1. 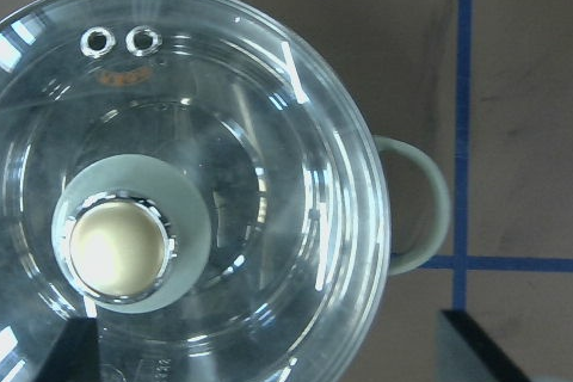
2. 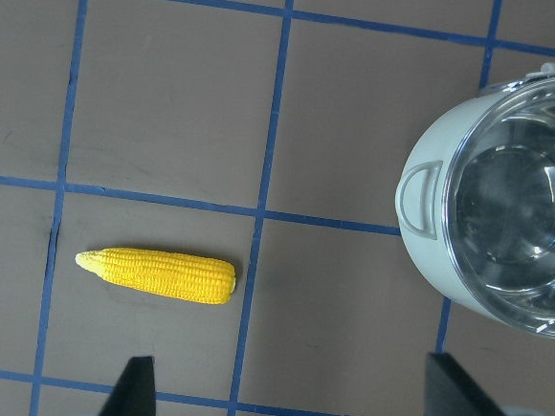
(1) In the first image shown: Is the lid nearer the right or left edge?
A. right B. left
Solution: B
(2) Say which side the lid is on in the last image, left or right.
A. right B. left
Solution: A
